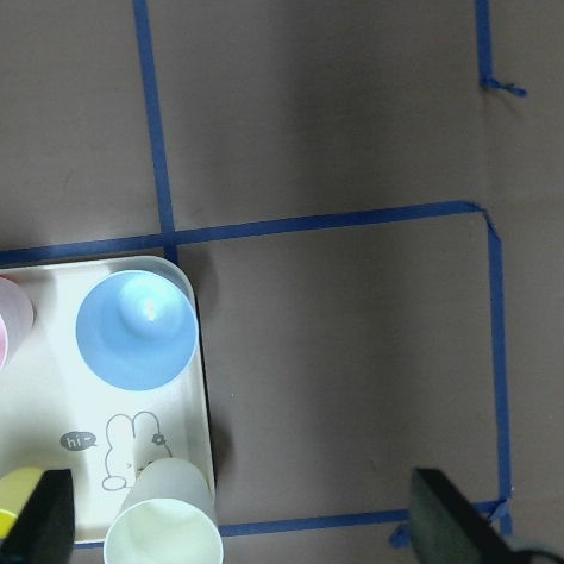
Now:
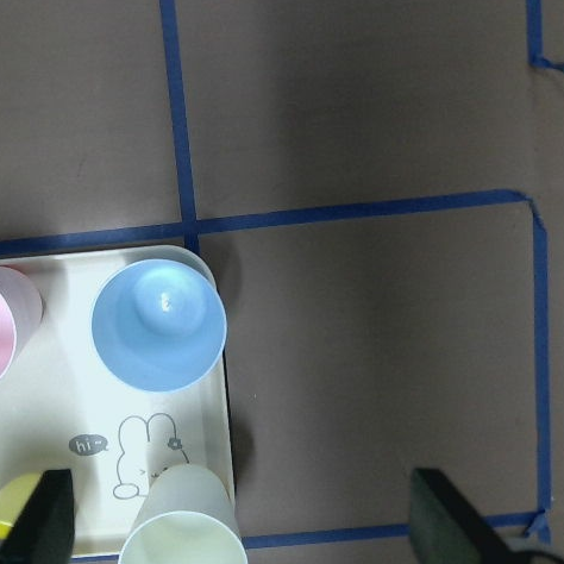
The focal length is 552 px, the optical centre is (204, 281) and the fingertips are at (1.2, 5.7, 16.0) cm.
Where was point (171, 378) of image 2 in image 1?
[151, 379]
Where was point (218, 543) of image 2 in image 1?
[198, 530]
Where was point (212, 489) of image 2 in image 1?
[193, 481]
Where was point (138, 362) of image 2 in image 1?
[121, 364]
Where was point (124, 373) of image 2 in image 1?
[107, 374]
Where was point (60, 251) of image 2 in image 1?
[49, 262]
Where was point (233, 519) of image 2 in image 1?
[213, 508]
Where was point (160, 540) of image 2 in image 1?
[144, 528]
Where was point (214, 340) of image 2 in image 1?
[189, 343]
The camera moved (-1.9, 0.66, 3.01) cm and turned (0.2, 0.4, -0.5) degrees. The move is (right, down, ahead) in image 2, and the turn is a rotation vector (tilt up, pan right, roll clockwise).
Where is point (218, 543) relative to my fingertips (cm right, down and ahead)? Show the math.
Same point in image 1: (198, 530)
Lens distortion: small
Without the rotation = (198, 530) rotated by (-0.2, -0.4, 0.5) degrees = (192, 532)
Parallax in x = 192 − 218 = -26 px
Pixels from centre = 192 − 204 = -12 px
Depth = (focal length × move right − pixels from centre × move ahead) / parallax = (552 × (-1.9) − (-12) × 3.01) / (-26) = (-1048.8 − (-36.12)) / (-26) = -1012.68 / (-26) = 38.9 cm
Right of the camera = (x − centre x) × depth / focal length = (218 − 204) × 38.9 / 552 = 1.0 cm
Down from the camera = (y − centre y) × depth / focal length = (543 − 281) × 38.9 / 552 = 18.5 cm
From the fingertips = (right, down, depth) − fingertips = (1.0, 18.5, 38.9) − (1.2, 5.7, 16.0) = (-0.2, 12.8, 22.9) cm
Is that point where the fingertips would close? no
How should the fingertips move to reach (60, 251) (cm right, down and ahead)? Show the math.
Same point in image 1: (49, 262)
Lens distortion: small
Without the rotation = (49, 262) rotated by (-0.2, -0.4, 0.5) degrees = (45, 263)
Parallax in x = 45 − 60 = -15 px
Pixels from centre = 45 − 204 = -159 px
Depth = (focal length × move right − pixels from centre × move ahead) / parallax = (552 × (-1.9) − (-159) × 3.01) / (-15) = (-1048.8 − (-478.59)) / (-15) = -570.21 / (-15) = 38.0 cm
Right of the camera = (x − centre x) × depth / focal length = (60 − 204) × 38.0 / 552 = -9.9 cm
Down from the camera = (y − centre y) × depth / focal length = (251 − 281) × 38.0 / 552 = -2.1 cm
From the fingertips = (right, down, depth) − fingertips = (-9.9, -2.1, 38.0) − (1.2, 5.7, 16.0) = (-11.1, -7.8, 22.0) cm
Is that point where the fingertips would close? no
